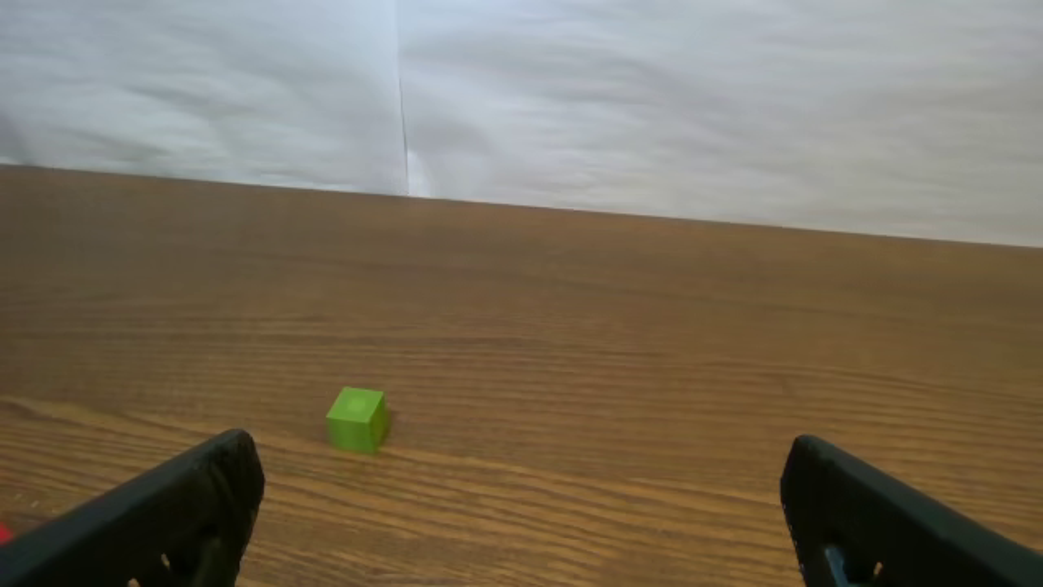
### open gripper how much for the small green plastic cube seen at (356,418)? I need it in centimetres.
Just about 3.4 cm.

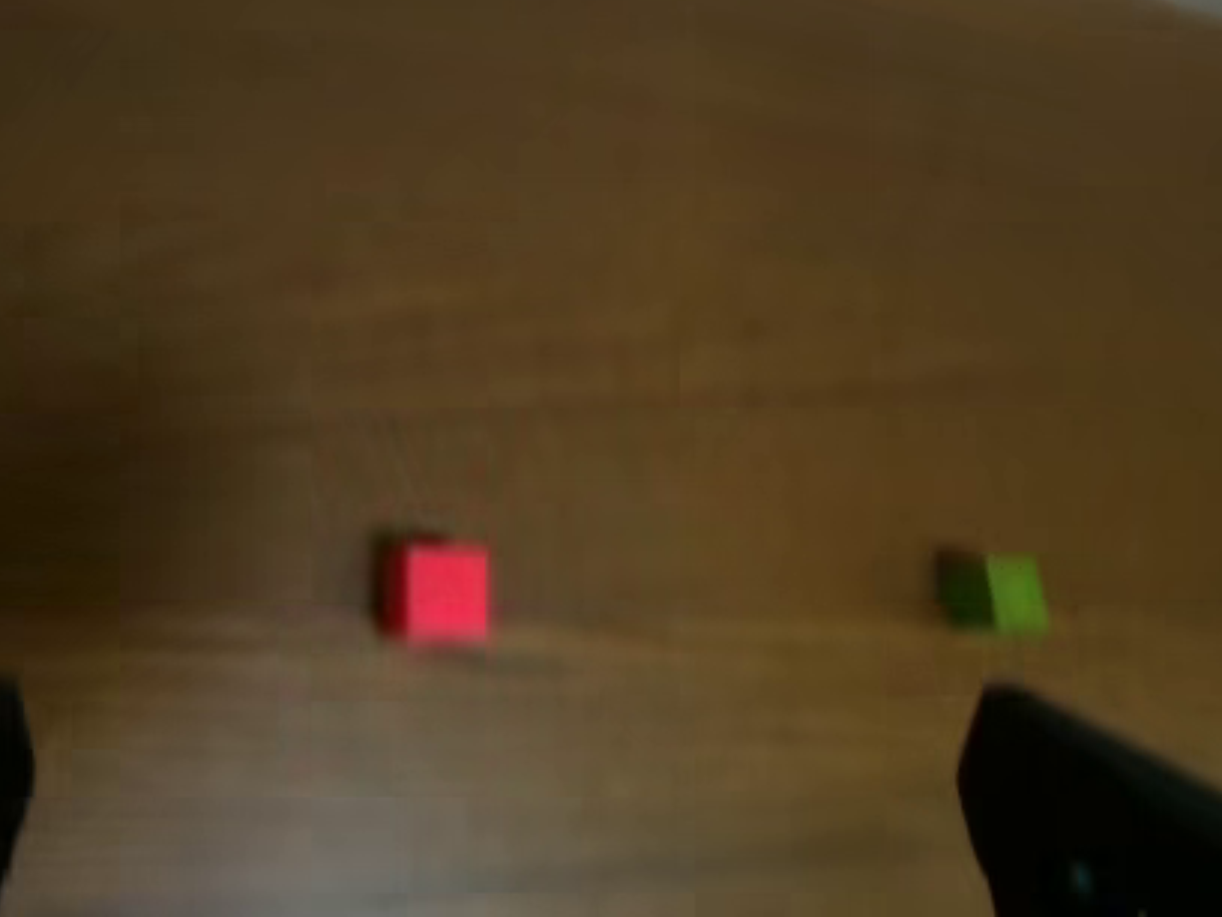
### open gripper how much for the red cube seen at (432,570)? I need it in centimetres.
Just about 3.2 cm.

